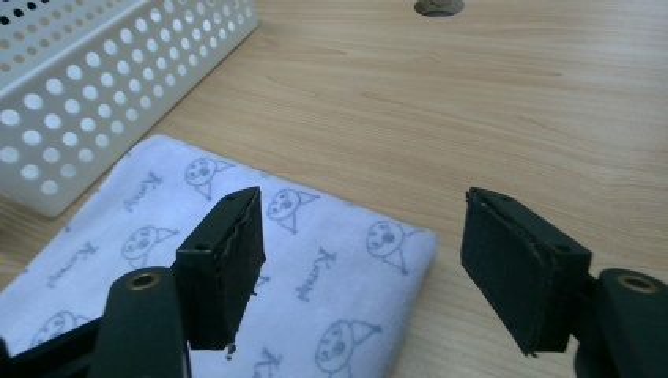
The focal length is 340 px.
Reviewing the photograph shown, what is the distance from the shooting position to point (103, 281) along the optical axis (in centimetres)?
16.7

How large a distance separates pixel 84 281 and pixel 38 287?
0.023m

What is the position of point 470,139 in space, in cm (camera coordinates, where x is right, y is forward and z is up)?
(9.2, 22.9, 3.3)

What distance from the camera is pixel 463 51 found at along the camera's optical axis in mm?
293

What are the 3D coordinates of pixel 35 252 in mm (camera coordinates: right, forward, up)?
(-189, 216, -41)

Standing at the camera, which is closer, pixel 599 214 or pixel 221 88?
pixel 599 214

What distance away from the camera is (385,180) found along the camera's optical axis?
216 millimetres

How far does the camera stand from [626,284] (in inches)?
2.48

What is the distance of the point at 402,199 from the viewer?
20.6 centimetres

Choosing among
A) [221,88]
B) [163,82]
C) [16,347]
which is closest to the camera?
[16,347]

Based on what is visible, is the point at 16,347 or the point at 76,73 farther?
the point at 76,73

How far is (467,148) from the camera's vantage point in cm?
22.4

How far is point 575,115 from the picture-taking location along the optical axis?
230 millimetres

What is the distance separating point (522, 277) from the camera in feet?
0.245

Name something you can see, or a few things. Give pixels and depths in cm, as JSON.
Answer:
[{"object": "basket", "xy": [87, 87], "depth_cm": 22.5}]

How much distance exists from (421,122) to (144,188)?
18.5 cm

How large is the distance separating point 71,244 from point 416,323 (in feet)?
0.602

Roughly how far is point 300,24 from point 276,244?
27.5 centimetres
